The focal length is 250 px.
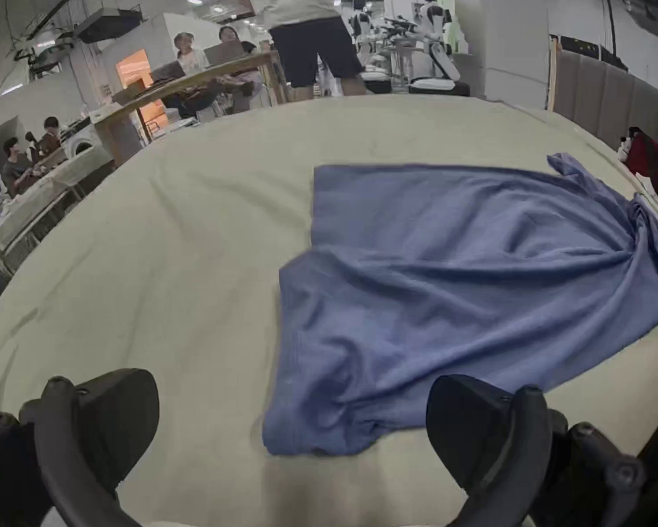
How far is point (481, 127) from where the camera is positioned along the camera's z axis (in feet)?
1.69

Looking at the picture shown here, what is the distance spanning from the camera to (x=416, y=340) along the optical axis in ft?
0.56

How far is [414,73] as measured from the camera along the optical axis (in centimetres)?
284.2

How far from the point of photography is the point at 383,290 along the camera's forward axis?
0.652 ft

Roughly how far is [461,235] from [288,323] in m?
0.20

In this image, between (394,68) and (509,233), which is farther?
(394,68)

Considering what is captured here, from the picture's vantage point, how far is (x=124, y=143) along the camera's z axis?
5.404 ft

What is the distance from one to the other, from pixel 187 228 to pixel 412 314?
0.30 metres

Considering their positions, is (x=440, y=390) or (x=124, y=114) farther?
(x=124, y=114)

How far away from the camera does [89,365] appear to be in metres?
0.16

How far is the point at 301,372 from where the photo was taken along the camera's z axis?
0.15 m

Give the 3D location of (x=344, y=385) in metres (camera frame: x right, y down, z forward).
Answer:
(0.011, 0.077, 0.148)

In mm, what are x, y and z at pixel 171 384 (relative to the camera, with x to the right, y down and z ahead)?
(-121, 98, 157)

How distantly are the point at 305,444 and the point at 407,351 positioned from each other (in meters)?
0.09

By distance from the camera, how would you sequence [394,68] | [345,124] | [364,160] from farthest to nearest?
[394,68]
[345,124]
[364,160]

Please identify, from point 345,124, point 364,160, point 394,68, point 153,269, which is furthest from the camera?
point 394,68

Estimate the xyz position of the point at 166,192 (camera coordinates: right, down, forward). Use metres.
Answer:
(-0.314, -0.140, 0.406)

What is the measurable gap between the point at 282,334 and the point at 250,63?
1.79 metres

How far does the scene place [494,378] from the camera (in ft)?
0.47

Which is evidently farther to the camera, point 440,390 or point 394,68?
point 394,68

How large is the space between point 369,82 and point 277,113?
9.697 feet

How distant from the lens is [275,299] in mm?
212

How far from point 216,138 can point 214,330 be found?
65.1 centimetres
